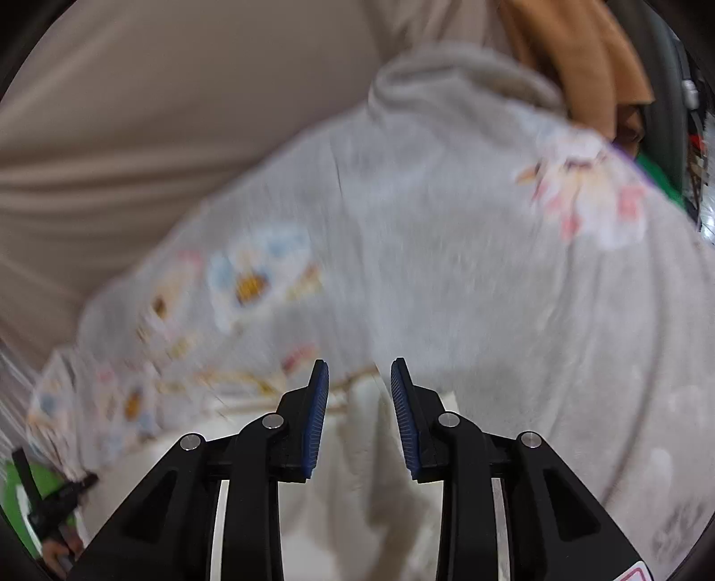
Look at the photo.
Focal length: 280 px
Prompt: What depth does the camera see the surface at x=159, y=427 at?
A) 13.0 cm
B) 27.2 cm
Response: B) 27.2 cm

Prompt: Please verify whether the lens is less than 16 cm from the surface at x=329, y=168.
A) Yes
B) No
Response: B) No

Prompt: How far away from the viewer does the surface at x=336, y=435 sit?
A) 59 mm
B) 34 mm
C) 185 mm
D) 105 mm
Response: C) 185 mm

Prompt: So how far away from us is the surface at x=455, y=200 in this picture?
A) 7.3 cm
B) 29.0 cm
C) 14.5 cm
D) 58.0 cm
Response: B) 29.0 cm

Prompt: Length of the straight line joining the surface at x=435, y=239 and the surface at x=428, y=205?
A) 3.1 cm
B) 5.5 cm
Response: B) 5.5 cm

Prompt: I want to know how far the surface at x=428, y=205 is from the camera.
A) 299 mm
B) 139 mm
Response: A) 299 mm

